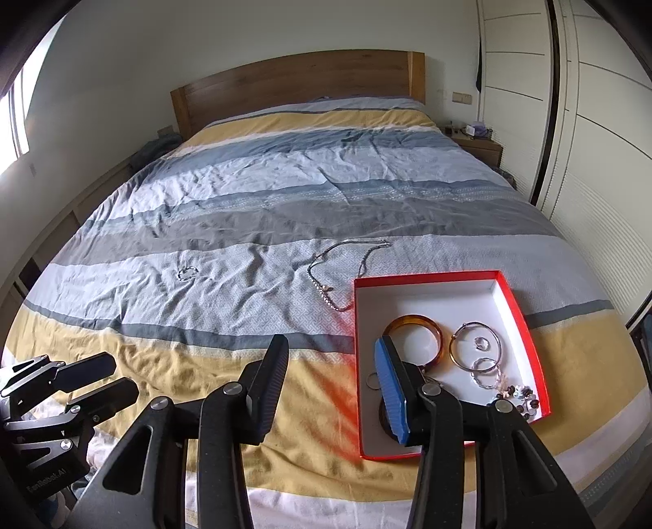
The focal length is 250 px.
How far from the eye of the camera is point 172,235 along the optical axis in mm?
495

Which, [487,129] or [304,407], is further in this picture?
[487,129]

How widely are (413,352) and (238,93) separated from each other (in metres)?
1.892

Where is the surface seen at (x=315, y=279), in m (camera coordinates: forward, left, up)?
(0.358, 0.024, -0.004)

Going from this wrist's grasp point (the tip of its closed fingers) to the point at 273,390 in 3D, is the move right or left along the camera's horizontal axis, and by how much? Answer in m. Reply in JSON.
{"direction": "left", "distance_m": 0.023}

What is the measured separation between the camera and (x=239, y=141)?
3.562 ft

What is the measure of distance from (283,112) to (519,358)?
150.2 cm

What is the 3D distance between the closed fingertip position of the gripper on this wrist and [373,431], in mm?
143

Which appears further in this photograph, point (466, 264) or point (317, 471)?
point (466, 264)

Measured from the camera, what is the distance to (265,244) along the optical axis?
0.428 metres

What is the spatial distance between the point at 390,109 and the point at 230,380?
146.3 centimetres

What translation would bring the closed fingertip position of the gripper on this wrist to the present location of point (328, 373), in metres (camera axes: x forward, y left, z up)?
(0.128, 0.005, -0.067)

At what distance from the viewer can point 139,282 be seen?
1.259 feet

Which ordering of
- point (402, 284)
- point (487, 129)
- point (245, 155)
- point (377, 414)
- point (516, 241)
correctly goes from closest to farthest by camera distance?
1. point (377, 414)
2. point (402, 284)
3. point (516, 241)
4. point (245, 155)
5. point (487, 129)

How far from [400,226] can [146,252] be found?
0.550 meters

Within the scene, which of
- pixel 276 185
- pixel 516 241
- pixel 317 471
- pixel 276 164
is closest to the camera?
pixel 317 471

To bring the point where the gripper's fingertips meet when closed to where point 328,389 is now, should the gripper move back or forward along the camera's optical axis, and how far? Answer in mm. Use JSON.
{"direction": "forward", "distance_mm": 114}

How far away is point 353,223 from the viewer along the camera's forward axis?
44.5cm

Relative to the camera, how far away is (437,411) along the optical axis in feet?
0.211

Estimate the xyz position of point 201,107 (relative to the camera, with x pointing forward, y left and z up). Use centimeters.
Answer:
(136.5, 97.6, 126.4)

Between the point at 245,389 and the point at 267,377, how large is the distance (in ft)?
0.037

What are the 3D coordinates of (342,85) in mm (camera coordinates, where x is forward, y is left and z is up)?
(1320, -72, 1283)

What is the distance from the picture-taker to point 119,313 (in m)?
0.330

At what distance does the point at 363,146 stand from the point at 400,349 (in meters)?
0.799

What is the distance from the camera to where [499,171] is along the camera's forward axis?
1.288 m

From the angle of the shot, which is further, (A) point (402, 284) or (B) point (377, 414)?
(A) point (402, 284)

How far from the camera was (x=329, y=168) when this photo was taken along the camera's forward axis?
675 millimetres
